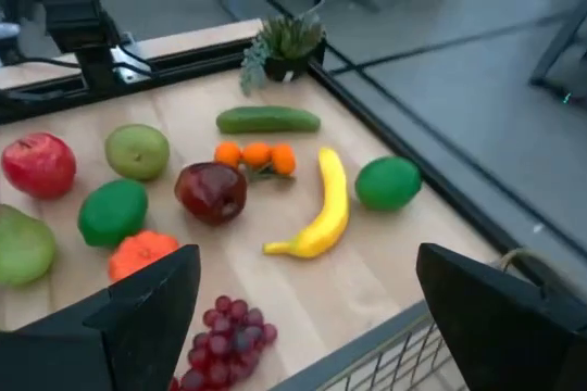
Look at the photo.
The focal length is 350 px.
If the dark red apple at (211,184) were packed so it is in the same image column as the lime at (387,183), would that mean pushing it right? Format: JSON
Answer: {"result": "yes"}
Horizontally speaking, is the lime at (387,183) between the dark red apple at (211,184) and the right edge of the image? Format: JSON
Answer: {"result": "yes"}
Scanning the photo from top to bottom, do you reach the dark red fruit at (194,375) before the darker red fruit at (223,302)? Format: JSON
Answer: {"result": "no"}
